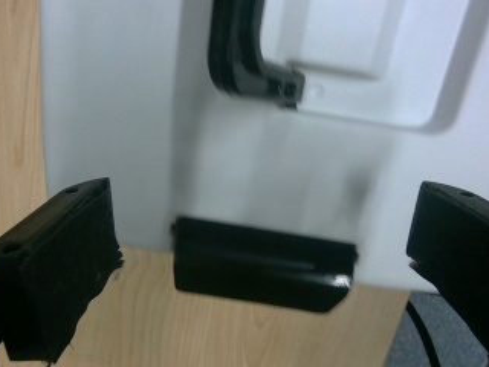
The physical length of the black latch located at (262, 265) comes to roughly 6.8cm.
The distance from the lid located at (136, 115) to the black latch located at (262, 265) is 7.1cm.
